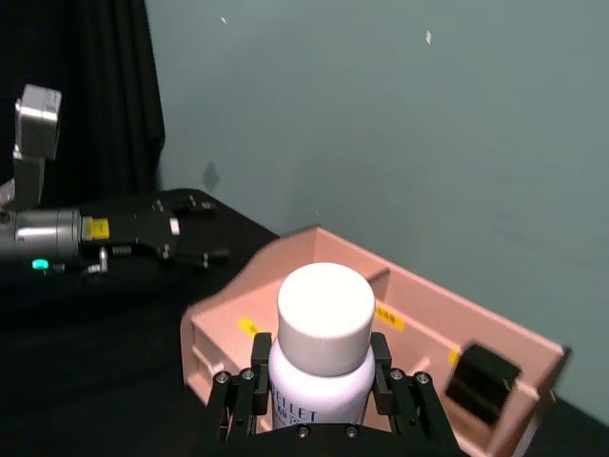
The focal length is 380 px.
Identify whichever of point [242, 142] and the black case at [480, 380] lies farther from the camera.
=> point [242, 142]
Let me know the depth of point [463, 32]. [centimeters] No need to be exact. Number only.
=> 42
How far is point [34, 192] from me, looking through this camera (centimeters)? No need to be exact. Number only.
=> 32
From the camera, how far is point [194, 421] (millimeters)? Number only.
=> 354
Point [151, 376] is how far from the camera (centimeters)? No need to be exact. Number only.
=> 40
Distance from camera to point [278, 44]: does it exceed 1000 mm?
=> nope
